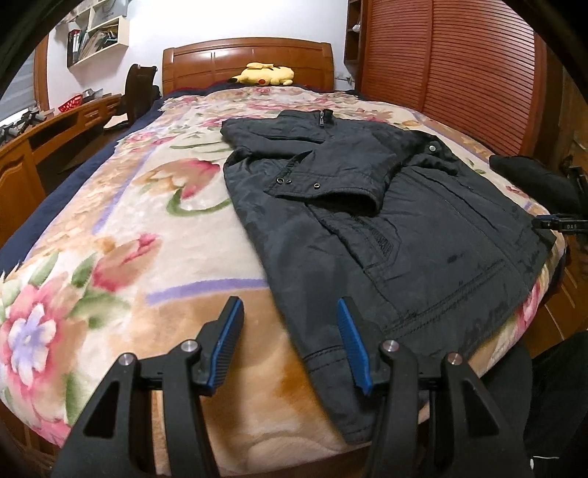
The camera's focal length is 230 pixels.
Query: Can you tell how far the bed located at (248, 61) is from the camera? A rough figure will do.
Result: 137 cm
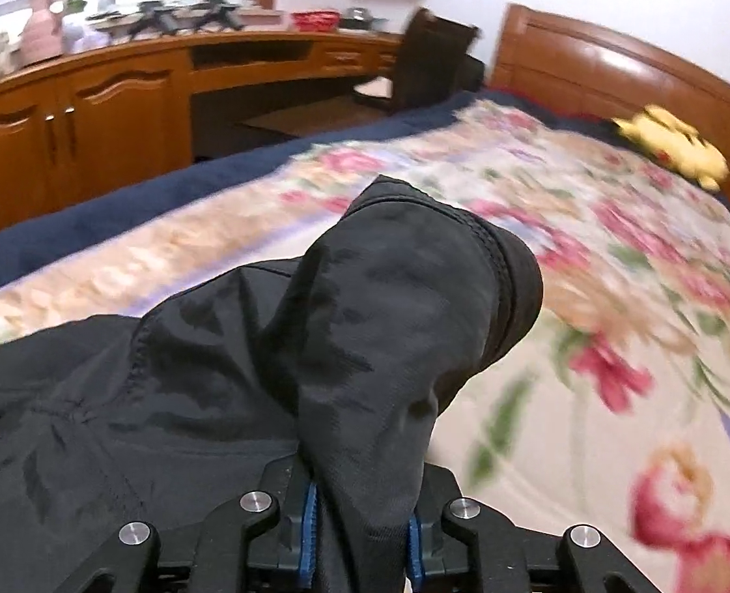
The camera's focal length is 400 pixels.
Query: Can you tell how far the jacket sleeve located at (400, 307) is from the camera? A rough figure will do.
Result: 10 cm
